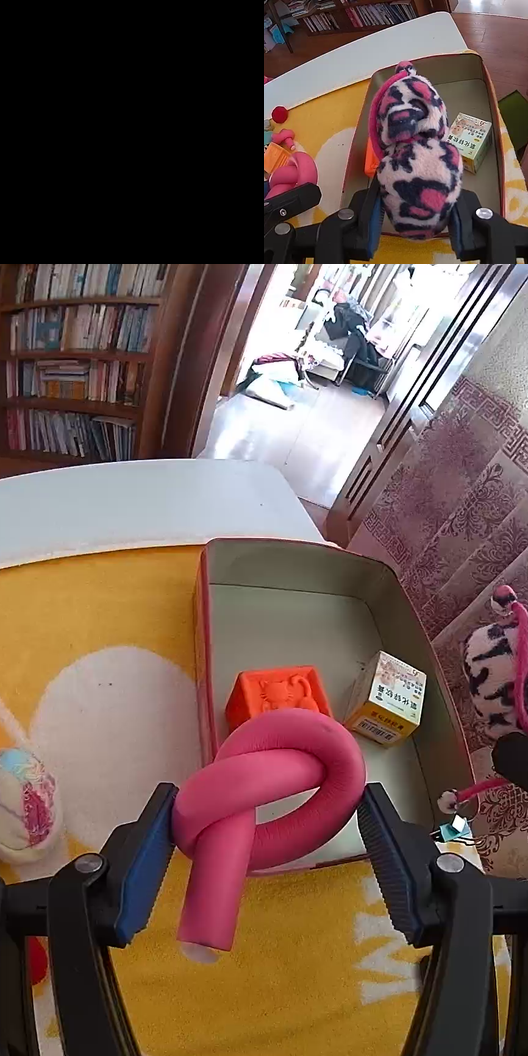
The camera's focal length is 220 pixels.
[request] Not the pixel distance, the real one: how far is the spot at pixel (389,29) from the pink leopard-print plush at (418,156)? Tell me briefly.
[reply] 525 millimeters
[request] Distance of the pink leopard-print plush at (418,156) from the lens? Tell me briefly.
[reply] Maybe 91 millimeters.
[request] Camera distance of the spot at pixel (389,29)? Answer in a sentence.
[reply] The camera is 531 millimeters from the spot at pixel (389,29).
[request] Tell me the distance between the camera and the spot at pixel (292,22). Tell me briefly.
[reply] Roughly 2640 millimeters from the viewpoint.
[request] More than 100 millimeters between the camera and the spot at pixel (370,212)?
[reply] nope
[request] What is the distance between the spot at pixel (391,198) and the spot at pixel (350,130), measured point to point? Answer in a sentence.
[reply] The distance is about 298 millimeters.
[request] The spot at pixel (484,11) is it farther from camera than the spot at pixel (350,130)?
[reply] yep
